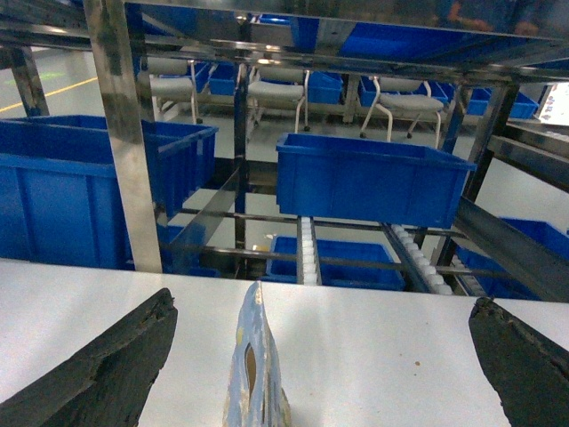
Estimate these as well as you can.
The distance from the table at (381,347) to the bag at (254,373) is 23.3 cm.
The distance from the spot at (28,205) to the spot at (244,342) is 46.6 cm.
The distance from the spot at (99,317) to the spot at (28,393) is 39.7 cm.
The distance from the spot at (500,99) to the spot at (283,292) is 89.0 cm.
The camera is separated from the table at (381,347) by 39.9 cm.
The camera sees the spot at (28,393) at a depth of 6.3 cm.
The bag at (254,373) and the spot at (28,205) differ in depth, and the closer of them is the bag at (254,373).
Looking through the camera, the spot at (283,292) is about 46.5 cm away.
